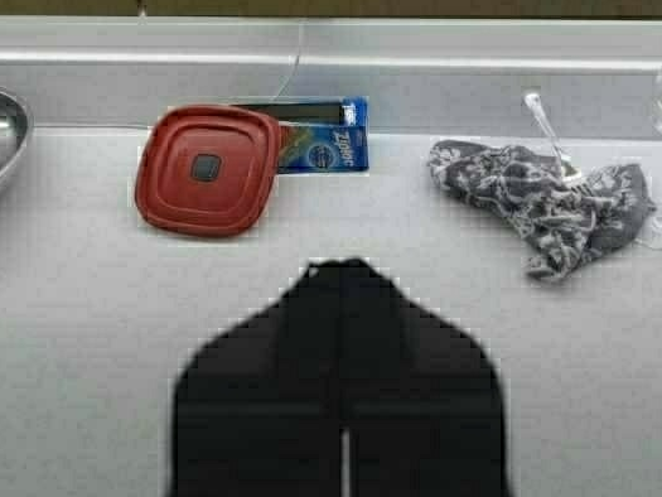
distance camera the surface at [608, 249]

28 inches

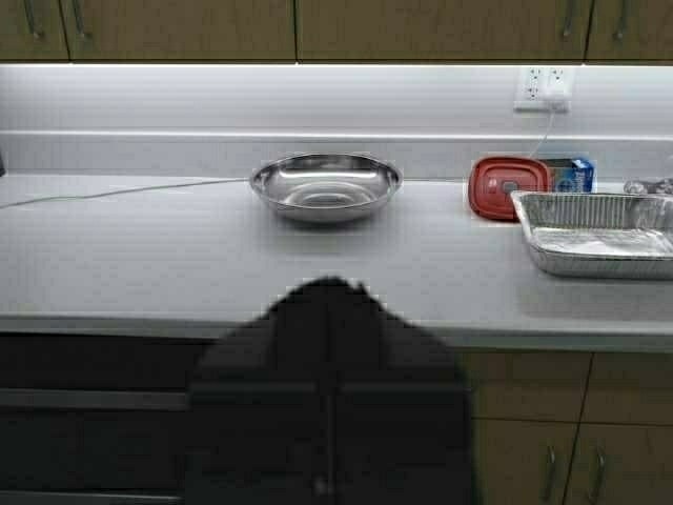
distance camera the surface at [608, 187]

51 inches

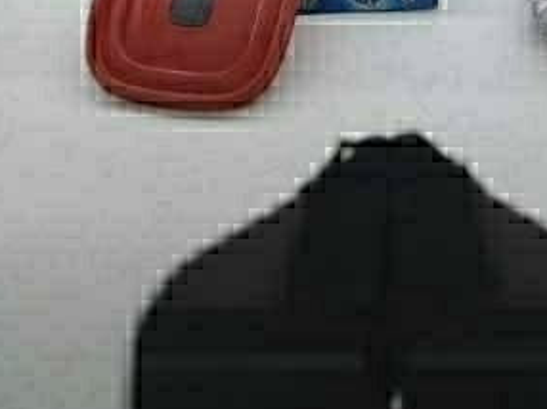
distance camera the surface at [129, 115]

32 inches

